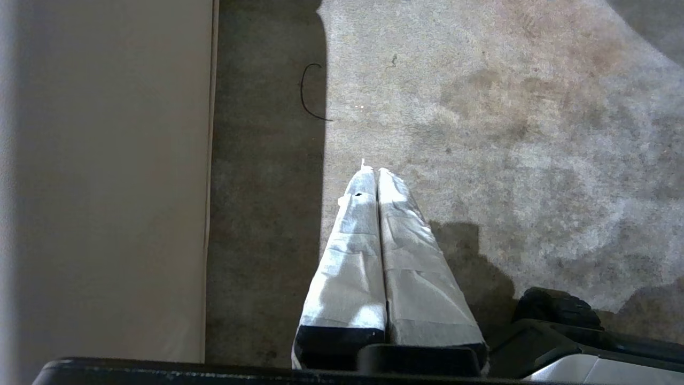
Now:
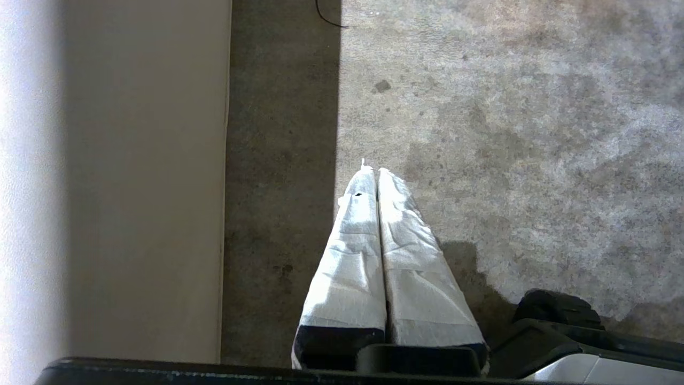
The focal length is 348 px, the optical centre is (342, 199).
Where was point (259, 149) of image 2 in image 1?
[244, 239]
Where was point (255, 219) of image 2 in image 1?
[239, 307]
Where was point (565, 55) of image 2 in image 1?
[547, 149]
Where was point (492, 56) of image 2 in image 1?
[475, 149]
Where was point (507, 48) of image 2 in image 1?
[490, 141]
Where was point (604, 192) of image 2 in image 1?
[583, 282]
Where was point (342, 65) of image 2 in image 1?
[326, 157]
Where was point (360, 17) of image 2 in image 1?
[345, 110]
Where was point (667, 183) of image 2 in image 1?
[645, 273]
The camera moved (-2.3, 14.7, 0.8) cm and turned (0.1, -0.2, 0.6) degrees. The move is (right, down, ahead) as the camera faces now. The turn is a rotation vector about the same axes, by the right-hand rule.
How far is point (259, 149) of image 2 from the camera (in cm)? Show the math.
In image 1: (244, 239)
Lens distortion: small
Corrected for the turn = (244, 239) rotated by (-0.1, 0.2, -0.6) degrees = (246, 241)
Disparity in y = 241 - 149 = 92 px
Pixels from centre = 241 - 199 = 42 px
Depth = (focal length × move down - pixels from centre × move ahead) / disparity = (348 × 14.7 - 42 × 0.8) / 92 = (5115.6 - 33.6) / 92 = 5082 / 92 = 55.2 cm
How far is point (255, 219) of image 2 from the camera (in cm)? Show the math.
In image 1: (239, 307)
Lens distortion: small
Corrected for the turn = (239, 307) rotated by (-0.1, 0.2, -0.6) degrees = (241, 309)
Disparity in y = 309 - 219 = 90 px
Pixels from centre = 309 - 199 = 110 px
Depth = (focal length × move down - pixels from centre × move ahead) / disparity = (348 × 14.7 - 110 × 0.8) / 90 = (5115.6 - 88) / 90 = 5027.6 / 90 = 55.9 cm
